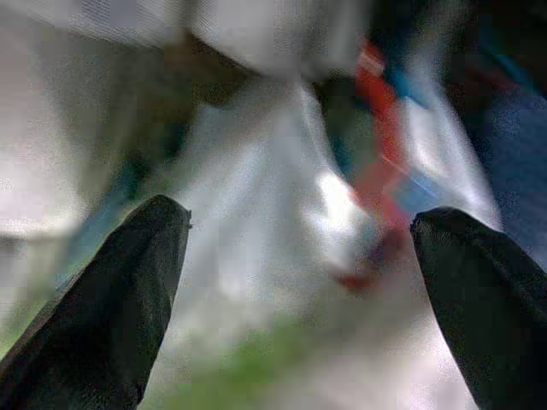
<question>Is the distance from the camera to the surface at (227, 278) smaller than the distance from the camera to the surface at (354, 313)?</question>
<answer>no</answer>
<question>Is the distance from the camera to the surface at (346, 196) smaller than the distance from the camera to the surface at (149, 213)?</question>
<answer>no</answer>
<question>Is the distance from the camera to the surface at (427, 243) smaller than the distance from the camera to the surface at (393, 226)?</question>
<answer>yes</answer>
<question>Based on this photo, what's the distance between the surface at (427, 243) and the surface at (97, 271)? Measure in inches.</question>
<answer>about 3.1 inches</answer>
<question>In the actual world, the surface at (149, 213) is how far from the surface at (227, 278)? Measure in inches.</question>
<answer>about 3.7 inches</answer>
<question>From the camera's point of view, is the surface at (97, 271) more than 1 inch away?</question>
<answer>yes</answer>
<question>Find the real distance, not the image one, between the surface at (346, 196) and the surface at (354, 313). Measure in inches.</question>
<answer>about 1.6 inches</answer>
